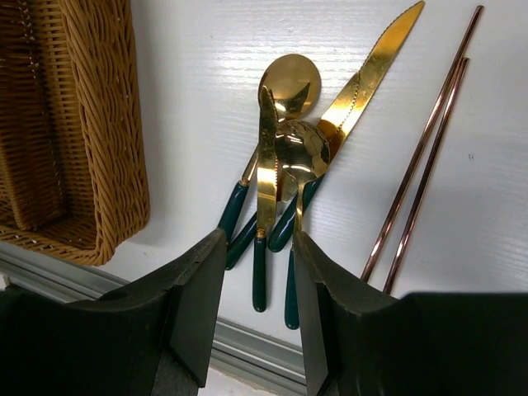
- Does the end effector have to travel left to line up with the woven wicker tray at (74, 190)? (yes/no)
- Yes.
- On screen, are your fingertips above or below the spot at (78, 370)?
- Above.
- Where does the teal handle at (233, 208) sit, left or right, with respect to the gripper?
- Left.
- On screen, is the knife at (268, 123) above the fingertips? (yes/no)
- Yes.
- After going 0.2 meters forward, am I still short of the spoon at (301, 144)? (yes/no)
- No.
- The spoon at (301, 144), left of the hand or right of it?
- Right.
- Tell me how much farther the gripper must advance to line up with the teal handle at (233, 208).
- 8.1 centimeters.
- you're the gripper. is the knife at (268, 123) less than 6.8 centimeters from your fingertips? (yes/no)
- No.
